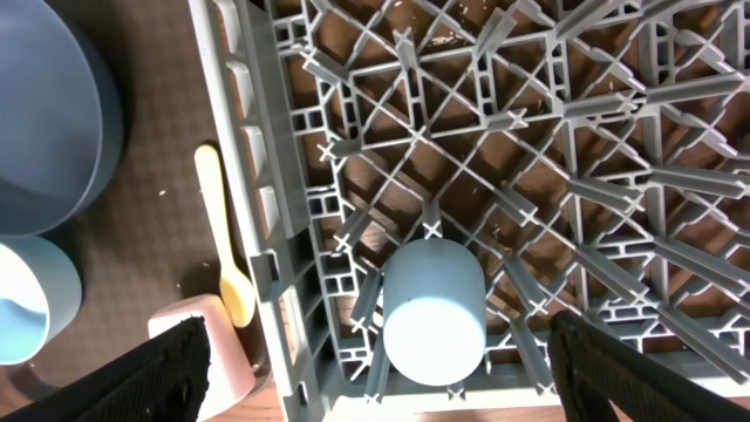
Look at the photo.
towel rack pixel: not in view
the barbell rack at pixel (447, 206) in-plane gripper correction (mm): not in frame
